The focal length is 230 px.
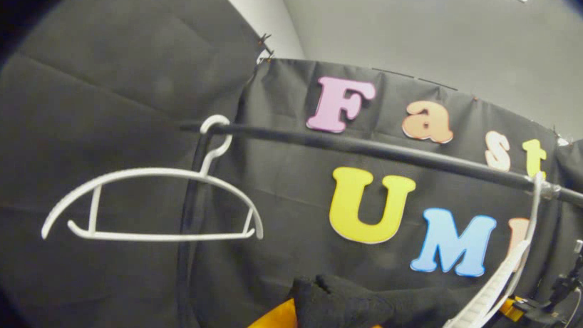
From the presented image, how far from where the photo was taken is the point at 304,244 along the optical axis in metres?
0.807

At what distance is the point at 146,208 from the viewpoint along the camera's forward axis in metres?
0.693

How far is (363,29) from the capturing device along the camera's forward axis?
6.780 ft

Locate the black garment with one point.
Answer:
(339, 310)

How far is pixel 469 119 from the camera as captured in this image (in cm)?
92.9

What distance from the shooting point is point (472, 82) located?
192.6cm

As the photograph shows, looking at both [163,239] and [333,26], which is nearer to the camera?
[163,239]

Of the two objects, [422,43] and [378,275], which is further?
[422,43]

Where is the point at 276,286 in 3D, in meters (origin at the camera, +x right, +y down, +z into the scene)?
(-0.065, 0.520, 0.744)

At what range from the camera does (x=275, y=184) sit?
3.094ft

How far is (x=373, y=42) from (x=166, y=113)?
2.455 meters

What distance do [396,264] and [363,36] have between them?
103.05 inches

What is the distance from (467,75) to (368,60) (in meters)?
1.284

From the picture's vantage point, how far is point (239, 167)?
99.1 cm

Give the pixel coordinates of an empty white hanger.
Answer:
(154,207)

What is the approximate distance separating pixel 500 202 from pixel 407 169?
0.532 meters

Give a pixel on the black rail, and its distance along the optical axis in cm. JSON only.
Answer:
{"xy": [396, 153], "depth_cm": 22.5}

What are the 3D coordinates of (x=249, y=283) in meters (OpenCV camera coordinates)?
(-0.177, 0.523, 0.766)

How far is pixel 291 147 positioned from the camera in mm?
1020

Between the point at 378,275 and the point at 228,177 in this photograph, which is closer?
the point at 378,275
